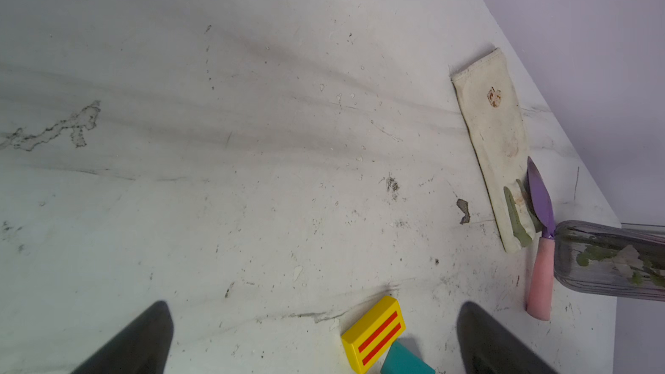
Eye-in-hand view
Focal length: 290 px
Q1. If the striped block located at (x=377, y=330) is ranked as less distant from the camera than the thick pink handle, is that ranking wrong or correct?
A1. correct

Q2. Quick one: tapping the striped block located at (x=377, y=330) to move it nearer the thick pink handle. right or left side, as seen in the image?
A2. left

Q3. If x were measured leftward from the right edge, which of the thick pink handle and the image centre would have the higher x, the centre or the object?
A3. the centre

